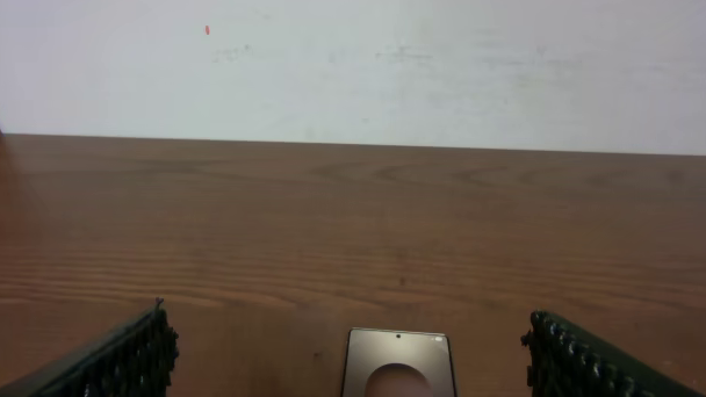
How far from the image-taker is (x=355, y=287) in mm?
340

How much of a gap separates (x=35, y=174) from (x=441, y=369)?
1.834ft

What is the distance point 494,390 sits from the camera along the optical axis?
0.845 feet

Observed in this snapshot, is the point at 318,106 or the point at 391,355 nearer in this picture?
the point at 391,355

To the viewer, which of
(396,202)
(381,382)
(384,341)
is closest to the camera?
(381,382)

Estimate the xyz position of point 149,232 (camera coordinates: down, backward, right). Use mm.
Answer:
(36, -399, -213)

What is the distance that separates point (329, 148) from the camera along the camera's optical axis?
60.2cm

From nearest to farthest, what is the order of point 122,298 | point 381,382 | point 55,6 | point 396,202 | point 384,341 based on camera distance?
point 381,382
point 384,341
point 122,298
point 396,202
point 55,6

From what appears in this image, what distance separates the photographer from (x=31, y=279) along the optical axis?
0.335 meters

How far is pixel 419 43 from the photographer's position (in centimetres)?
54.7

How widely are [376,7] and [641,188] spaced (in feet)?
1.480

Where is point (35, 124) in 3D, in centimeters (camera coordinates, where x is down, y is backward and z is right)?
(-11.8, -60.7, -50.5)

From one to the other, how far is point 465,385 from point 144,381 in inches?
9.29

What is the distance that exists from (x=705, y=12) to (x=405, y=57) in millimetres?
437

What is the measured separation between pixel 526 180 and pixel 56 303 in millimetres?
545

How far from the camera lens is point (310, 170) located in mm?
535

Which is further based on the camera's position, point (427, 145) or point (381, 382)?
point (427, 145)

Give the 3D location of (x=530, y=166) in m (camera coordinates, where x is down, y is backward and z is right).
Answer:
(-0.049, -0.569, 0.271)

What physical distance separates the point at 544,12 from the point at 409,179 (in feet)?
1.014

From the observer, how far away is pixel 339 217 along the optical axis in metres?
0.435

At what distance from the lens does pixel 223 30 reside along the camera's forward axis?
53.9 centimetres

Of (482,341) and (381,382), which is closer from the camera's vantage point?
(381,382)

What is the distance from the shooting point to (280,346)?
28.5 cm
